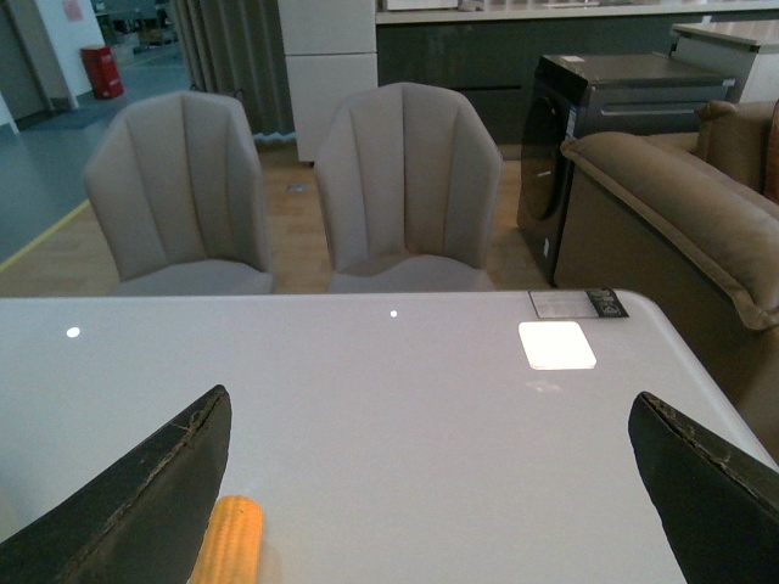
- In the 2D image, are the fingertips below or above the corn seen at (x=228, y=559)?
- In the 2D image, the fingertips are above the corn seen at (x=228, y=559).
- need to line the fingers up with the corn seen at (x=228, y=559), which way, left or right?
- Left, I think.
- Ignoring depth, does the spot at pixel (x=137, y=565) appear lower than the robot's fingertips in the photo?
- Yes.
